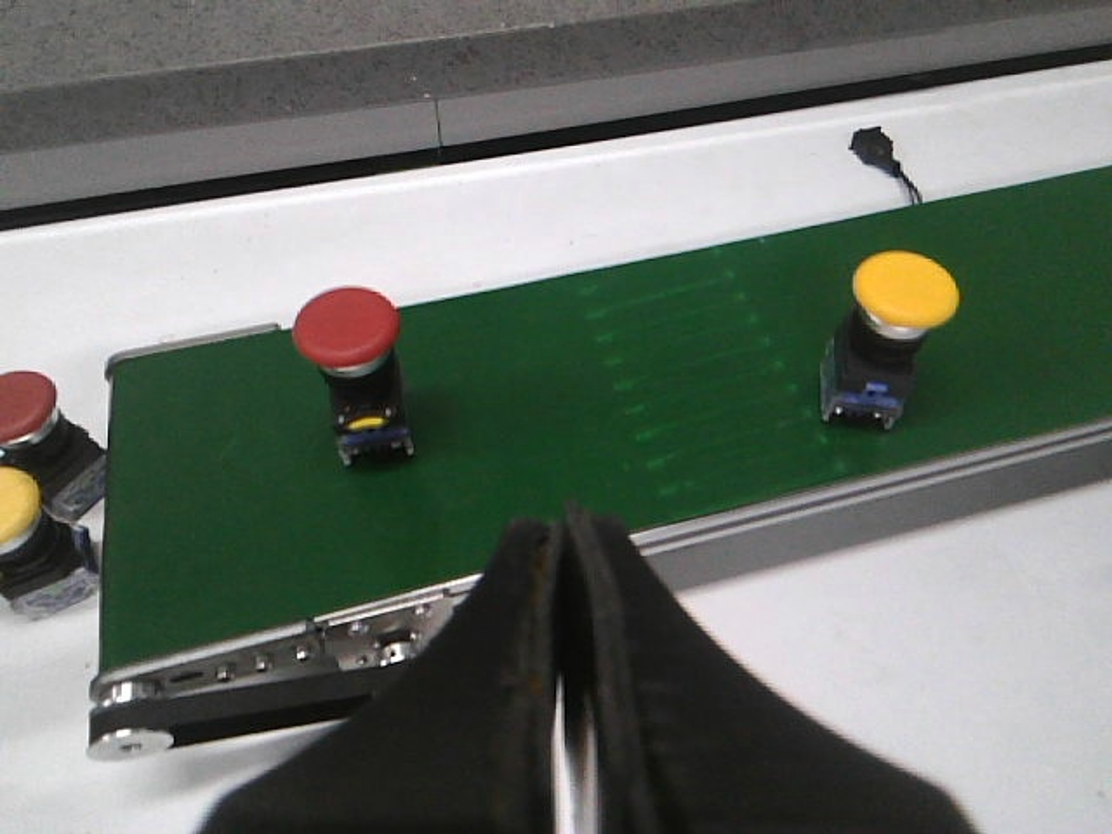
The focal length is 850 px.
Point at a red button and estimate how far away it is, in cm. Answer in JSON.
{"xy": [350, 325], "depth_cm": 31.8}
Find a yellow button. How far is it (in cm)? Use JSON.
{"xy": [909, 291], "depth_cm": 33.5}
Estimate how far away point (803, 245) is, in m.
0.447
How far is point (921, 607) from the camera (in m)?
0.406
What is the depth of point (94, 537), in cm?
41.7
